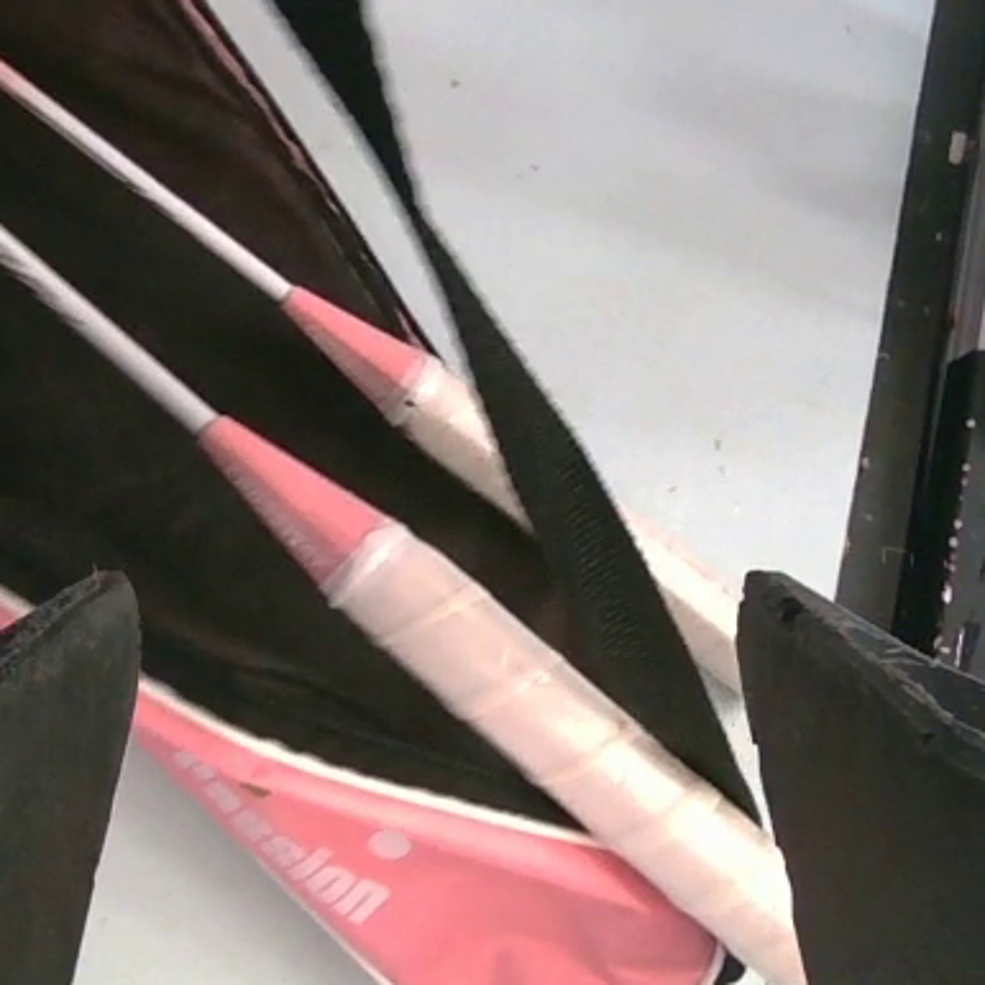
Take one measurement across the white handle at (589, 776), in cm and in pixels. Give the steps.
Real span ≈ 2.8 cm
Endpoints: (563, 807), (635, 724)
Span in pixels = √((635 - 563)² + (807 - 724)²) = 110 px
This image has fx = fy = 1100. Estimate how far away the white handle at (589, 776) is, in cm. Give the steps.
Distance = focal length · real span / span in pixels = 1100 · 2.8 / 110 = 28.0 cm
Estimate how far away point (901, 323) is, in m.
0.43
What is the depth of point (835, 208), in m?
0.43
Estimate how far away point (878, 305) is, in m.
0.42
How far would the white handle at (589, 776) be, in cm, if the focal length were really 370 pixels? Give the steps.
Distance = focal length · real span / span in pixels = 370 · 2.8 / 110 = 9.4 cm
